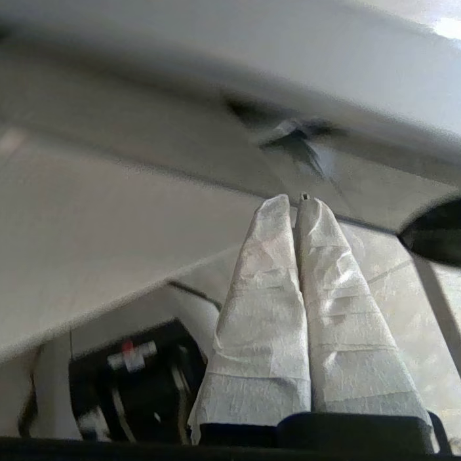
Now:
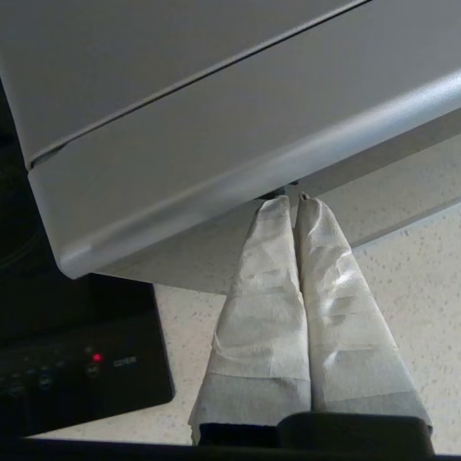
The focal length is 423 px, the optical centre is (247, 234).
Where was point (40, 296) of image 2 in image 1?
out of view
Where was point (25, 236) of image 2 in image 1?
out of view
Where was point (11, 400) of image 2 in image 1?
out of view
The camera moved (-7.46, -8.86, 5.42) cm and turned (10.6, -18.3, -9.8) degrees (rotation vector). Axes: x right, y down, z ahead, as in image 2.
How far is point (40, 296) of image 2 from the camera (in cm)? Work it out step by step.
Match in image 1: out of view, so can't triangulate
Estimated depth ≈ 40.6 cm
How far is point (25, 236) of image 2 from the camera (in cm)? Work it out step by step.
Match in image 1: out of view, so can't triangulate
Estimated depth ≈ 42.2 cm
